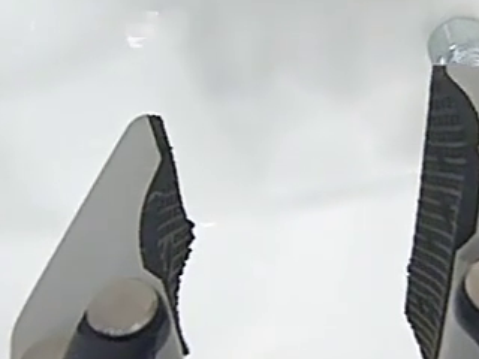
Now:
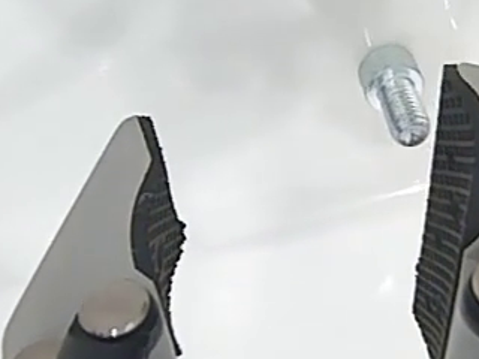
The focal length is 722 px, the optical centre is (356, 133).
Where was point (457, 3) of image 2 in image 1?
out of view
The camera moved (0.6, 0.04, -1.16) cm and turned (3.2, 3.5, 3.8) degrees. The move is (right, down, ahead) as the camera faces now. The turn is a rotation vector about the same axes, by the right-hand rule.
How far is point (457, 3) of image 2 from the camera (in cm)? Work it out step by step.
Match in image 1: out of view, so can't triangulate
Depth ≈ 14.3 cm
